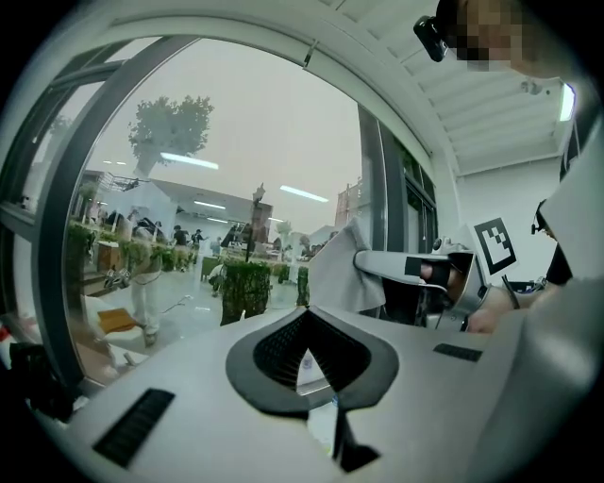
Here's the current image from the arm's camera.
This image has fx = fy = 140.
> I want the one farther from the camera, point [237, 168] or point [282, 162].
Point [282, 162].
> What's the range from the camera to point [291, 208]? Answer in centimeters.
78.4 centimeters.
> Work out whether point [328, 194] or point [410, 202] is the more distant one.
Point [410, 202].
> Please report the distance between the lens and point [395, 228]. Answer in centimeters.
80.5 centimeters.
